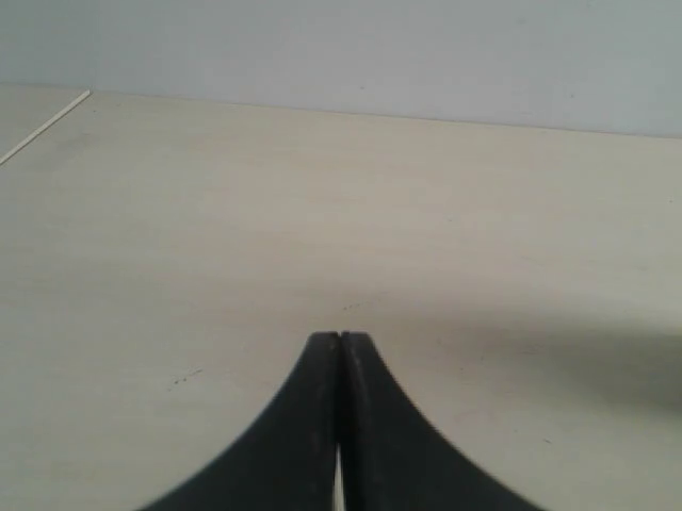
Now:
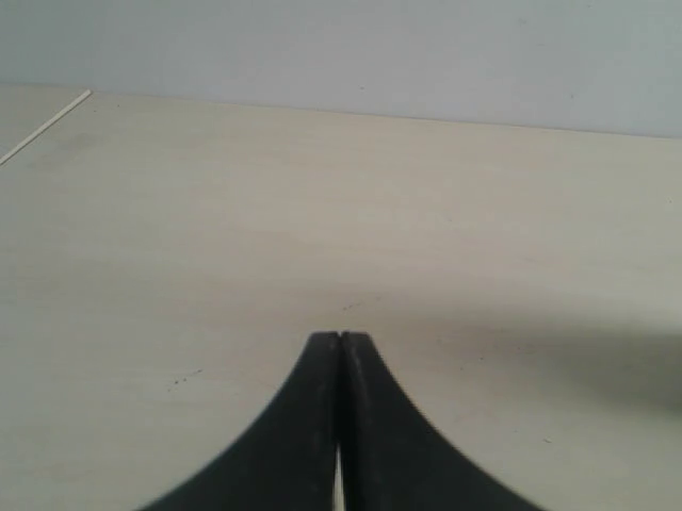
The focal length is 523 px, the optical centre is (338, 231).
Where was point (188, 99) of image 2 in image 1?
[187, 99]
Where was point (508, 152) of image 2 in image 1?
[508, 152]
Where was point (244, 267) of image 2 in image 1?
[244, 267]
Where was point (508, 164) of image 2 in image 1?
[508, 164]
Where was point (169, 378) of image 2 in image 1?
[169, 378]
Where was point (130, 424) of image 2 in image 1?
[129, 424]
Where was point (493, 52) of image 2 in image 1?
[493, 52]
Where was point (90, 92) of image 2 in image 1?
[89, 92]
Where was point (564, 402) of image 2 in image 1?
[564, 403]
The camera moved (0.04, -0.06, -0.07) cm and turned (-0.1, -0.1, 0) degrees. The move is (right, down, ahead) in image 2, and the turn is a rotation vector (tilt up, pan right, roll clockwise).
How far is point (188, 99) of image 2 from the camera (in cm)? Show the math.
Match in image 1: (187, 99)
Lens distortion: small
Corrected for the turn = (187, 99) rotated by (0.1, 0.1, 0) degrees = (188, 98)
Parallax in y = 98 - 99 = -1 px, too small to triangulate
Depth by eye ≈ 68.2 cm
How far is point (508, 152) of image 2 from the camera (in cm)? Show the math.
Match in image 1: (508, 152)
Lens distortion: small
Corrected for the turn = (508, 152) rotated by (0.1, 0.1, 0) degrees = (509, 151)
Parallax in x = 509 - 508 = 1 px, too small to triangulate
Depth by eye ≈ 60.1 cm
